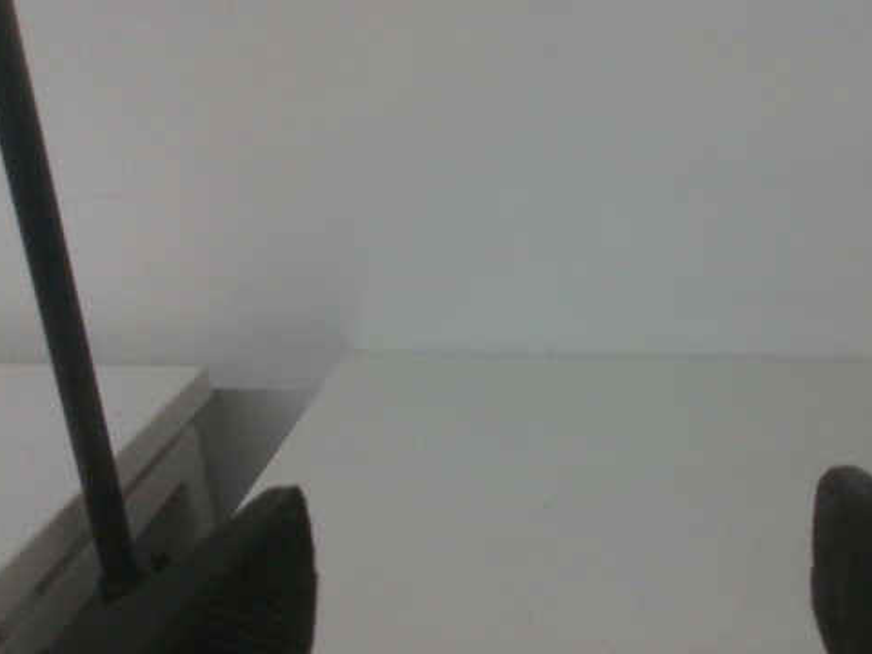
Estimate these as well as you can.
whats the distance gripper tips -> the thin dark rod at column 53, row 311
Report lengths in centimeters. Roughly is fine. Digits only.
Answer: 38
